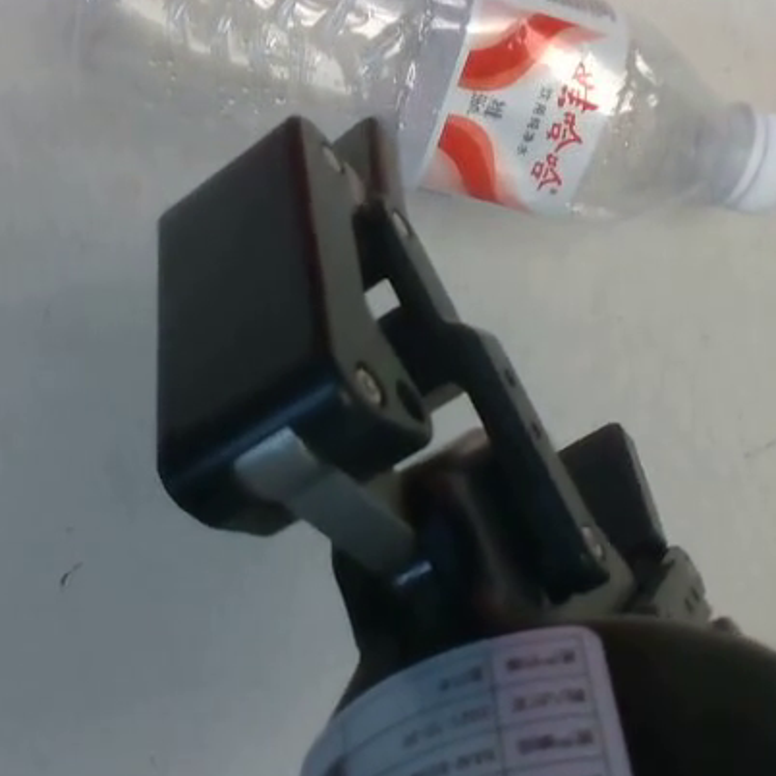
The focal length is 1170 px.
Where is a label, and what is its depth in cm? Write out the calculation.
Position in the image: (545, 55)
Opposite edges: (459, 75), (607, 123)
Apparent size = sqrt((607 - 459)**2 + (123 - 75)**2) = 156 px
Physical size ~ 4.6 cm
Depth = focal length * physical size / apparent size = 1170 * 4.6 / 156 = 34.5 cm
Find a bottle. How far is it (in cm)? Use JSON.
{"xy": [535, 101], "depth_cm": 34.3}
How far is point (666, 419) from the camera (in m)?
0.481
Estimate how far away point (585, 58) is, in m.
0.339
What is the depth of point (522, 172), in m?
0.356
